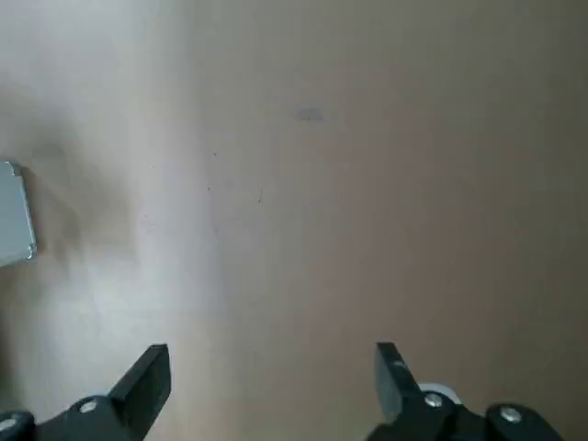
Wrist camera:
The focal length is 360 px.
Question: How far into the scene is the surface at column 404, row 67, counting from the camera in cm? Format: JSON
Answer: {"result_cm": 53.5}

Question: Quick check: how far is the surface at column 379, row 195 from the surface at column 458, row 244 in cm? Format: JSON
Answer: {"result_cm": 15.3}

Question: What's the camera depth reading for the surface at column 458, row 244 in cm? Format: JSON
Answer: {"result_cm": 57.4}

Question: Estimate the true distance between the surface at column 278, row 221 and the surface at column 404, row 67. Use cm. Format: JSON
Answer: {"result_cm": 30.6}

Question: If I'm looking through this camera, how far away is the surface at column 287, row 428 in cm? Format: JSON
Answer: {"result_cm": 64.1}

